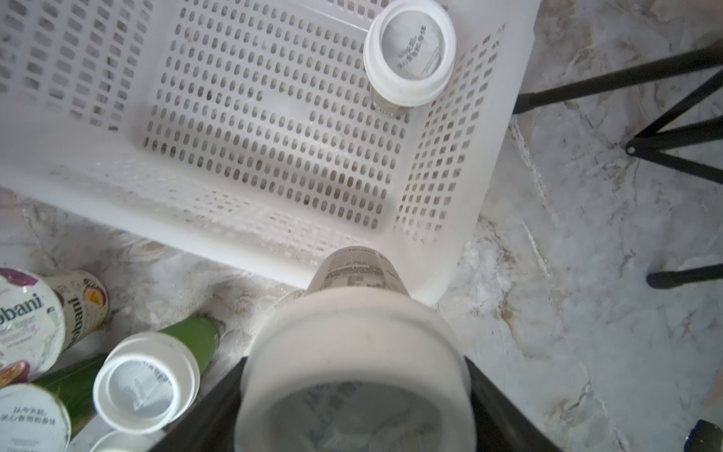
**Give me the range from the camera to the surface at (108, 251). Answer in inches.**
10.4 inches

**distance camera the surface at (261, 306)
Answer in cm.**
27.6 centimeters

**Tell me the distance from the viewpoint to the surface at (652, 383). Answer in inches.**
11.9 inches

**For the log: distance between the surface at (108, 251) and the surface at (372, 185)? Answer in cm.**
28.5 centimeters

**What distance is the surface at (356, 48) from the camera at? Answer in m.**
0.261 meters

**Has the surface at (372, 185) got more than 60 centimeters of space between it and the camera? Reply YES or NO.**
NO

